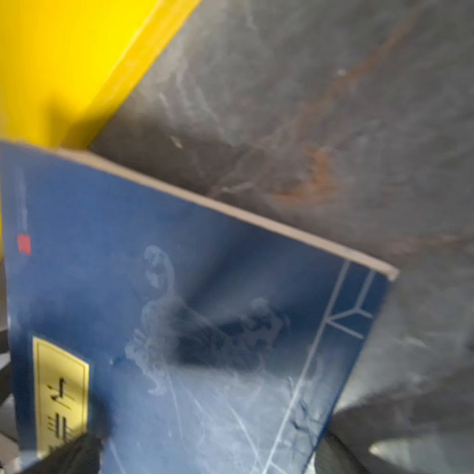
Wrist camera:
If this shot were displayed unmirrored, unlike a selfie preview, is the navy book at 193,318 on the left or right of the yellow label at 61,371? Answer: Right.
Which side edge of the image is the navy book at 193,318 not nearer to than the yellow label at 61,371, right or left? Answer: Left.
